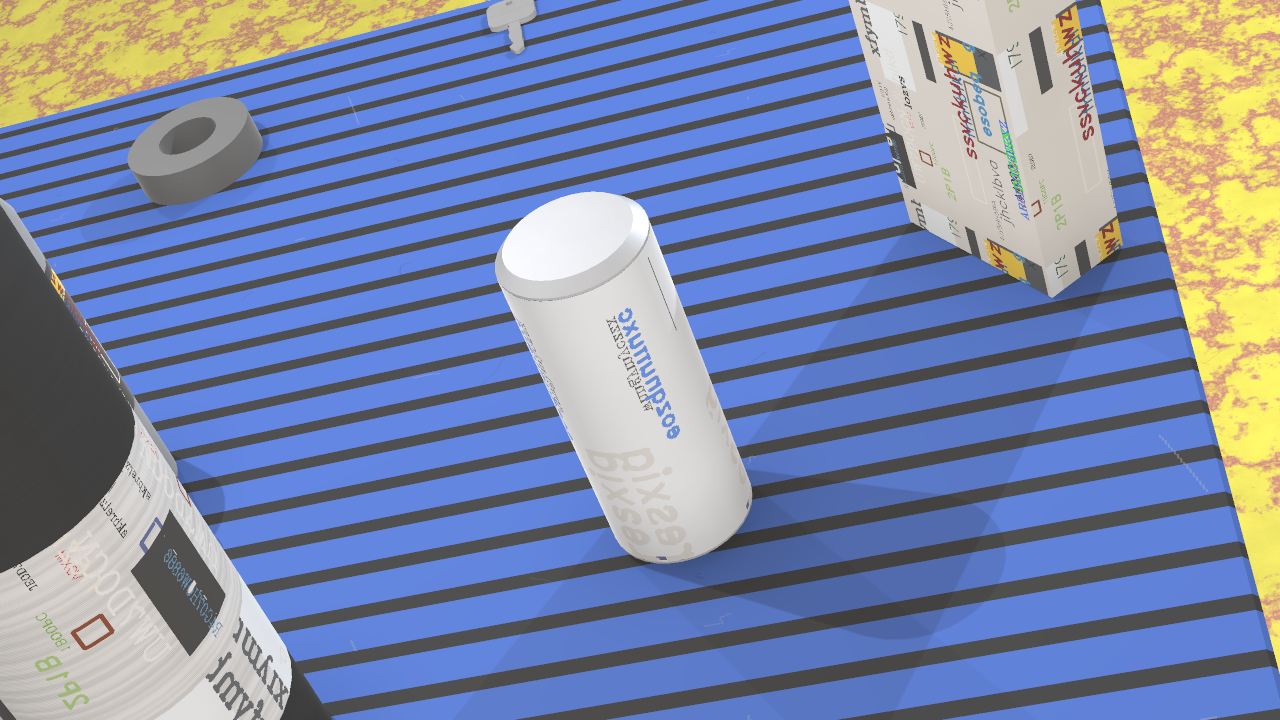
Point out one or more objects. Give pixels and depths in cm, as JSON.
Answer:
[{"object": "key", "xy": [511, 19], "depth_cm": 103.4}]

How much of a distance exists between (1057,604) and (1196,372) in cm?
11.4

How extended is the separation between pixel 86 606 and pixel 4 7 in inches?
110.58

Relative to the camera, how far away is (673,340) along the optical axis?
646 mm

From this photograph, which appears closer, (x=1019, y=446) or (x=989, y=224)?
(x=1019, y=446)

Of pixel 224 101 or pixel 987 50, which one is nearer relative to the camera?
pixel 987 50

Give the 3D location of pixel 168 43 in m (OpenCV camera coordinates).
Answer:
(-0.694, -0.466, 2.880)

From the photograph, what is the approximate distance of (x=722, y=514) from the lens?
0.688 m

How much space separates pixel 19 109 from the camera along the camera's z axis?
2868mm

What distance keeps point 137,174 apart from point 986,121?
483 mm

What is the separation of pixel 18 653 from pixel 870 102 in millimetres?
463

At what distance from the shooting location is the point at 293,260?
3.048ft

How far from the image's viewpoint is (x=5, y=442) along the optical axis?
1.772ft

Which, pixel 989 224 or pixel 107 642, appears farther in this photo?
pixel 989 224

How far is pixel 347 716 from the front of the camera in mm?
694

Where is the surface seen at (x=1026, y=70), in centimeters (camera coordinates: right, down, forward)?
(13.5, -10.1, 68.5)

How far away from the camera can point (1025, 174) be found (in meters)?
0.706

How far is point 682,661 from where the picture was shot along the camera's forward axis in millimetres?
664
